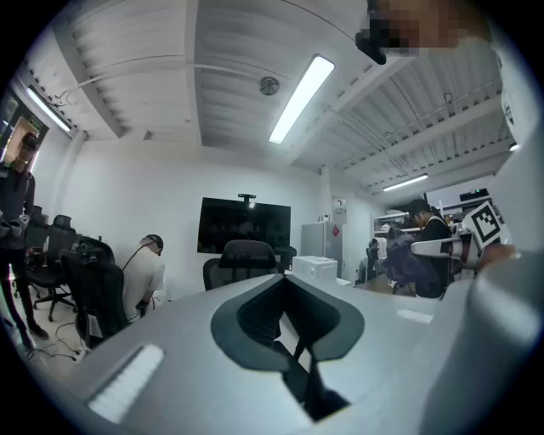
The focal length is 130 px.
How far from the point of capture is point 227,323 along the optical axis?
1.90 inches

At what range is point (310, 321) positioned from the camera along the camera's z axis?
7.4cm

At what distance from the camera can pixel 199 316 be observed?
1.91 inches

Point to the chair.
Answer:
(246, 259)

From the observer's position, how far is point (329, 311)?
61 millimetres

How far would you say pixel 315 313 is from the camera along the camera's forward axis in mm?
71
